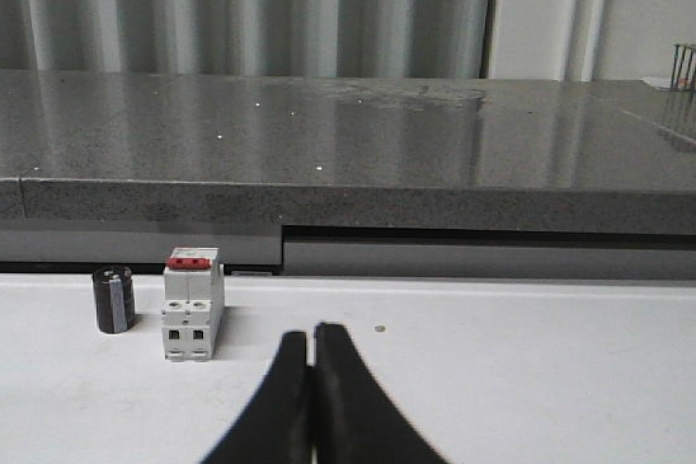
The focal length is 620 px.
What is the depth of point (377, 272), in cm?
58.1
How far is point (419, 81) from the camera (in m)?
1.045
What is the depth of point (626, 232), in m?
0.554
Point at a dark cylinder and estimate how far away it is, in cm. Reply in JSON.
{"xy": [112, 280], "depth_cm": 47.5}
